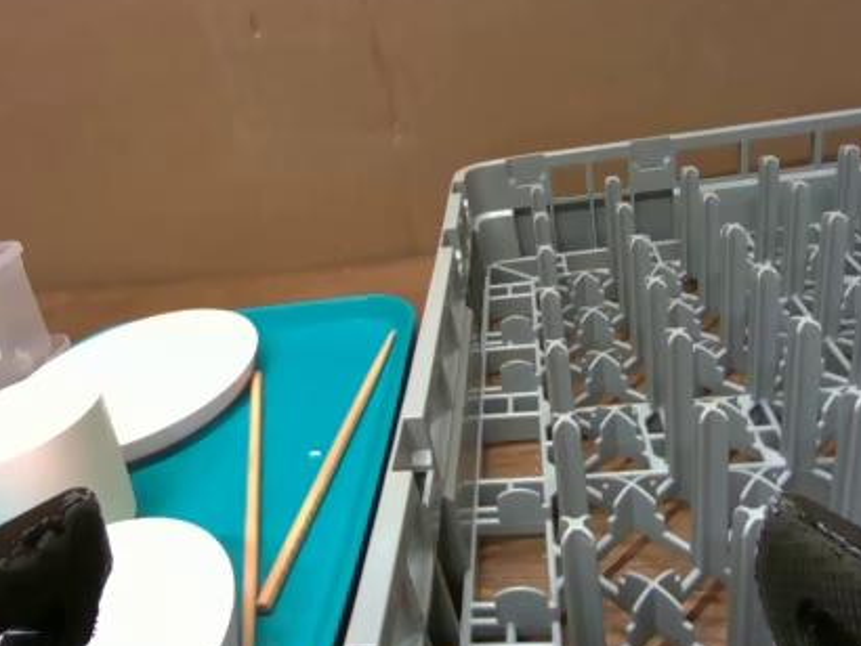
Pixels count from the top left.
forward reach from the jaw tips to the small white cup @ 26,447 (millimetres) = 179
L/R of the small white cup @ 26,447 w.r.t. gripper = left
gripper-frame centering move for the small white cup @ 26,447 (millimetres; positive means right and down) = (-188, 131)
